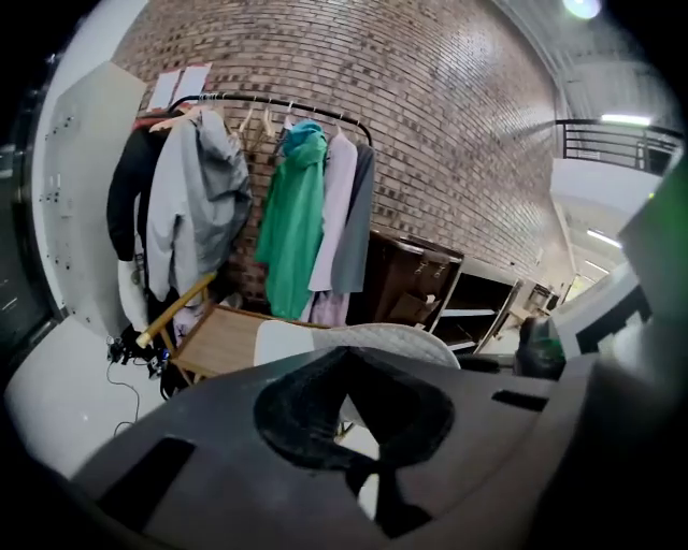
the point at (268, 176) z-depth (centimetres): 78
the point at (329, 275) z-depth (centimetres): 60
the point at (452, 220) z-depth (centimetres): 115
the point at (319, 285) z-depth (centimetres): 58
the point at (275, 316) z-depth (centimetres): 64
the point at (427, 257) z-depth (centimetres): 59
